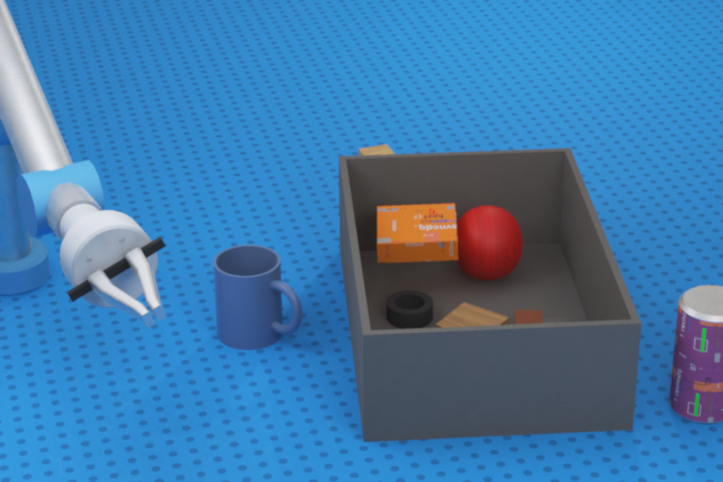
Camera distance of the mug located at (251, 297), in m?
about 1.80 m
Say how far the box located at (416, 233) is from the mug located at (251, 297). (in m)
about 0.20 m
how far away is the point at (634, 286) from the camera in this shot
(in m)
about 1.94 m
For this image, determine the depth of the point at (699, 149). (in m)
about 2.25 m
